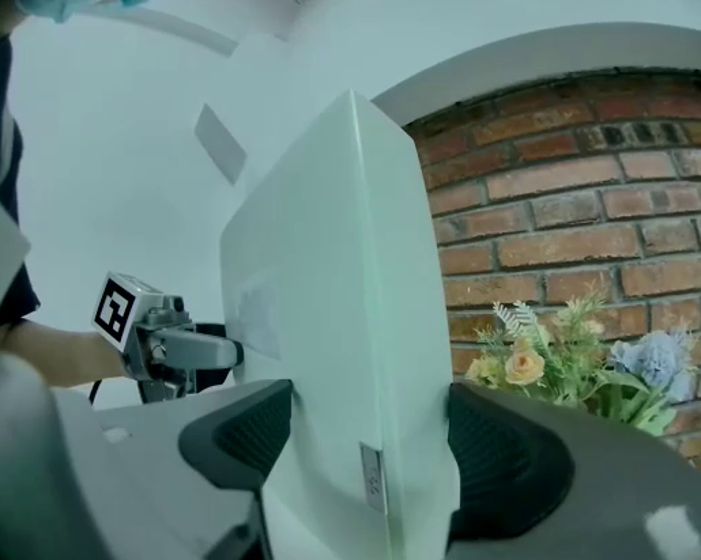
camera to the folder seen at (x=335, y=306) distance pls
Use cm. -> 7.0 cm.
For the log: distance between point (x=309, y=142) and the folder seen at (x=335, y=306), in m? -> 0.076 m.
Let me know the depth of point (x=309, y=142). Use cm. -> 8.6 cm.
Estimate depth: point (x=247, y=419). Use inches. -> 2.2 in.
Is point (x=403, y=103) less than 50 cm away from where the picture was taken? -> Yes.
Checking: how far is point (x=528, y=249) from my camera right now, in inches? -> 9.8 in.
